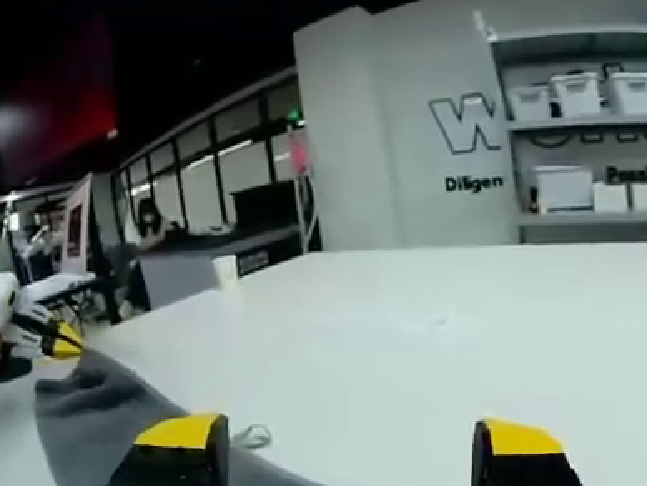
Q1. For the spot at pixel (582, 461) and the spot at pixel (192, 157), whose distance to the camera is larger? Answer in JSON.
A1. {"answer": "spot at pixel (192, 157)"}

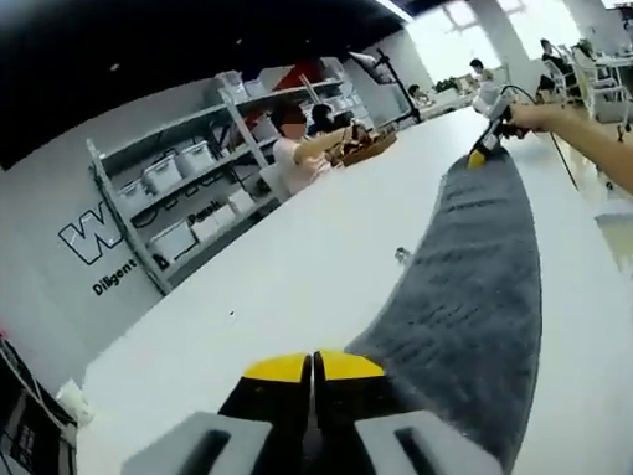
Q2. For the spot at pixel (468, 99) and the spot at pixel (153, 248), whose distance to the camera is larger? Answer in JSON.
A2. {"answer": "spot at pixel (468, 99)"}

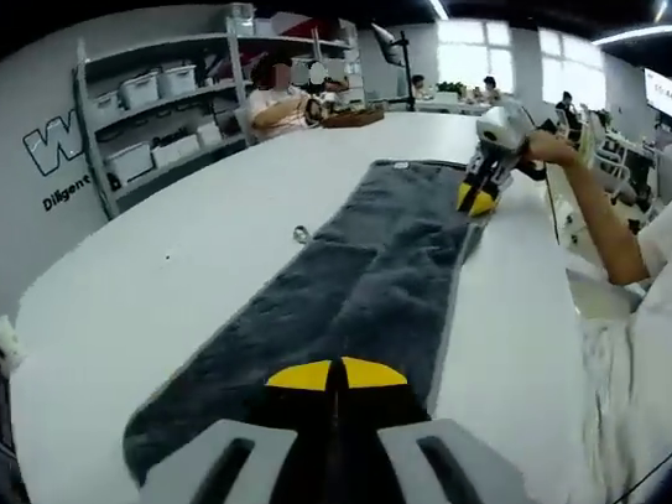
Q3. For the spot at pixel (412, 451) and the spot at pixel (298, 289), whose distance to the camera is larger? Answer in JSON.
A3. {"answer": "spot at pixel (298, 289)"}

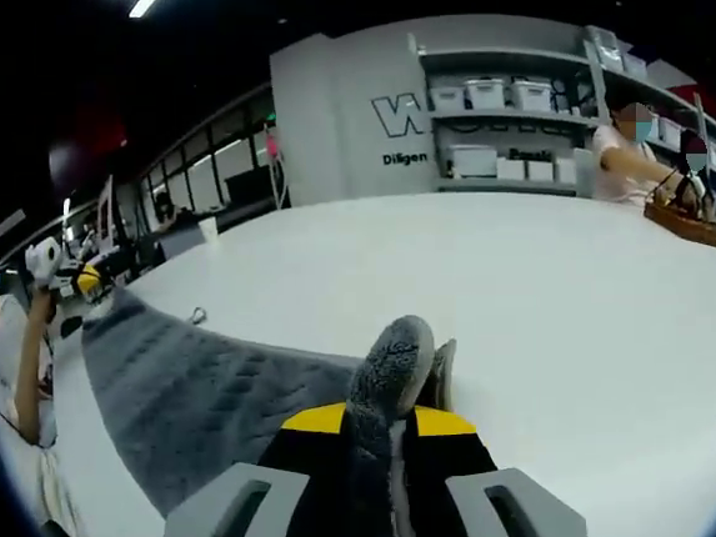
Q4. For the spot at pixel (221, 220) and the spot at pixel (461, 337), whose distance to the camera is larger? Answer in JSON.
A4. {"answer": "spot at pixel (221, 220)"}

